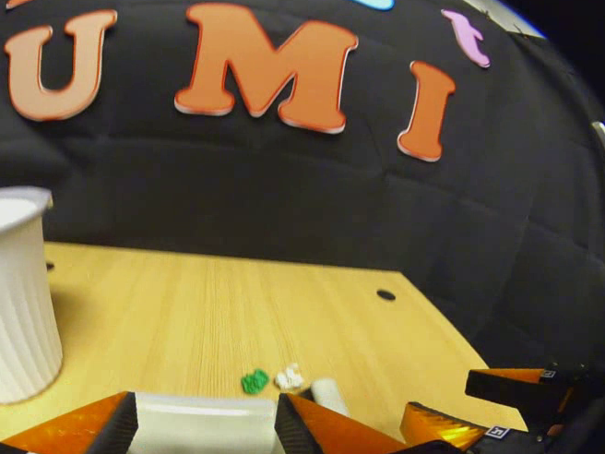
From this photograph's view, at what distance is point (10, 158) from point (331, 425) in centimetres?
69.7

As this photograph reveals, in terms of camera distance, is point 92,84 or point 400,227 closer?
point 92,84

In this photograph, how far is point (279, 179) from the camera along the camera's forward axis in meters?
0.584

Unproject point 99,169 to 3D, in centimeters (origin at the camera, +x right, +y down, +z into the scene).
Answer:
(-36.8, -13.9, 45.1)

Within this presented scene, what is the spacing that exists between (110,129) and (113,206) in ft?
0.576

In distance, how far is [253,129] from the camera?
528 mm

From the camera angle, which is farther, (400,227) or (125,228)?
(400,227)

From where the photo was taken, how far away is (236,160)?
54.0 centimetres

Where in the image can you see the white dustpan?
[205, 439]

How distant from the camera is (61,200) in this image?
0.440 metres

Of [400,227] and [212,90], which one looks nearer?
[212,90]

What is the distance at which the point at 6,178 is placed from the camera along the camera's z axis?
373mm

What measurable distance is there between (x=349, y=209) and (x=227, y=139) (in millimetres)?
309

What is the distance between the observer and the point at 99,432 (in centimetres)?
6.1

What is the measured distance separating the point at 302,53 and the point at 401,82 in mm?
243

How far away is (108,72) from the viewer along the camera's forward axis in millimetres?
391

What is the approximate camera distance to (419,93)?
1.979ft

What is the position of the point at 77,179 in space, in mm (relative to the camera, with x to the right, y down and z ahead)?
(-417, -122, 439)
